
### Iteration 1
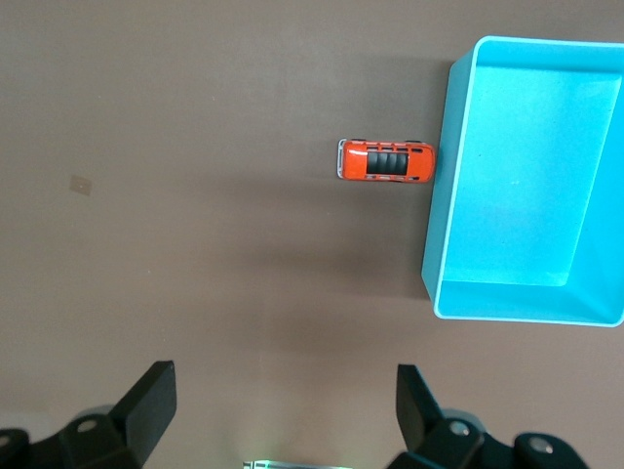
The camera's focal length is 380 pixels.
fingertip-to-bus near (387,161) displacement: 104 mm to the right / 115 mm up / 315 mm forward
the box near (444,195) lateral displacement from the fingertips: 173 mm to the right
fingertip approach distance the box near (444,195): 309 mm

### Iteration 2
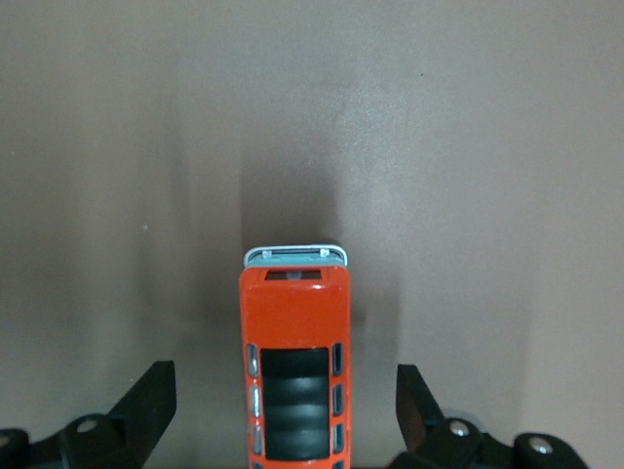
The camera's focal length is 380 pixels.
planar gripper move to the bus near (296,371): 3 mm to the right / 6 mm up

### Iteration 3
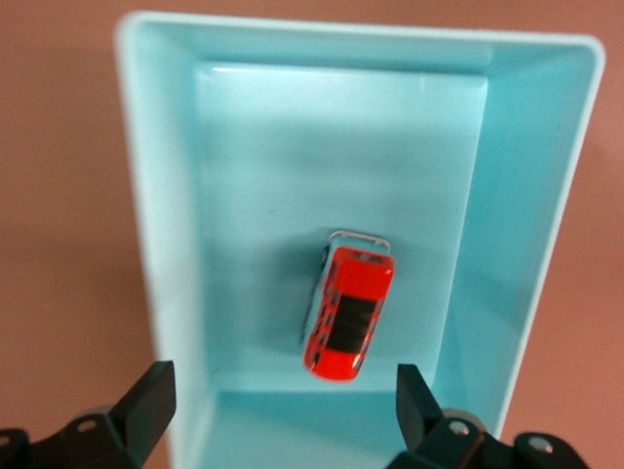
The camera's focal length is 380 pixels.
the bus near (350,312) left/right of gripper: right
